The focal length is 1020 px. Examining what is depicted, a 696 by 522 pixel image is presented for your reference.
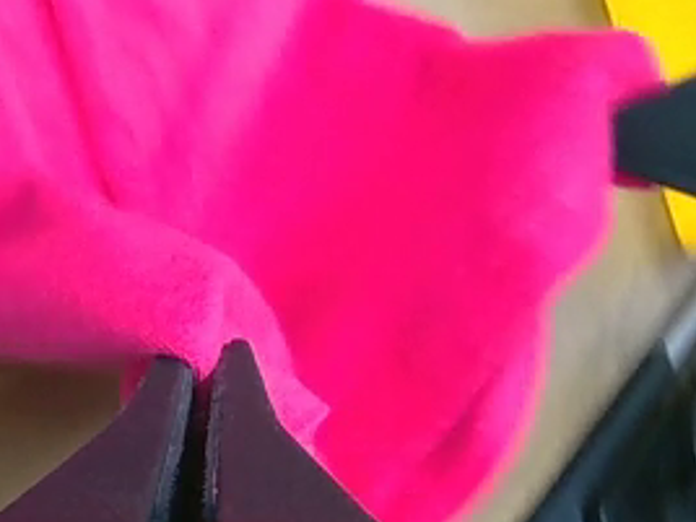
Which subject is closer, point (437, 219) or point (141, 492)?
point (141, 492)

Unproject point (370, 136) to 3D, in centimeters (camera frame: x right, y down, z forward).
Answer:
(0.5, -3.2, 26.3)

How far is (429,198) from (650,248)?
0.269 meters

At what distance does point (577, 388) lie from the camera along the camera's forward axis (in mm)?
404

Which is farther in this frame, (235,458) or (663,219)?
(663,219)

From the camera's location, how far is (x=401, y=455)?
214 mm

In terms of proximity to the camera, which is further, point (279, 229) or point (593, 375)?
point (593, 375)

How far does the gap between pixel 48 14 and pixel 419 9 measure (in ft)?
0.531

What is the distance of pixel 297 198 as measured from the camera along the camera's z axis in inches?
10.33

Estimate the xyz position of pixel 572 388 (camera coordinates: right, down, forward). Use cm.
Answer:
(8.5, 4.9, 40.1)

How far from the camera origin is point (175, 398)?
4.54 inches

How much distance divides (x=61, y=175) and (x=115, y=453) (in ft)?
0.478

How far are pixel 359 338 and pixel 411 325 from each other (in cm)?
1.2

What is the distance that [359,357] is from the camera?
21.8 cm

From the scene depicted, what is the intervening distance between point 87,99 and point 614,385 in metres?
0.267

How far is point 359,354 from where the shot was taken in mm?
218

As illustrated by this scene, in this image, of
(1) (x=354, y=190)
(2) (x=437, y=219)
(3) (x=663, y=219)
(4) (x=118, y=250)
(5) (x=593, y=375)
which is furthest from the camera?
(3) (x=663, y=219)

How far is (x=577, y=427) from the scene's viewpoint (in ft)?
1.313

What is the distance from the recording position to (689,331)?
48.3cm

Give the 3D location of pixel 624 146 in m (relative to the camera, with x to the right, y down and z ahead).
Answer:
(0.060, -0.025, 0.229)

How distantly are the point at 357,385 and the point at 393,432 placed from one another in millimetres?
12

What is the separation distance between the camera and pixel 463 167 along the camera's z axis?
22.6 cm

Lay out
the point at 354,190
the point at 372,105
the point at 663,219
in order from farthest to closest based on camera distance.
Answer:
the point at 663,219, the point at 372,105, the point at 354,190
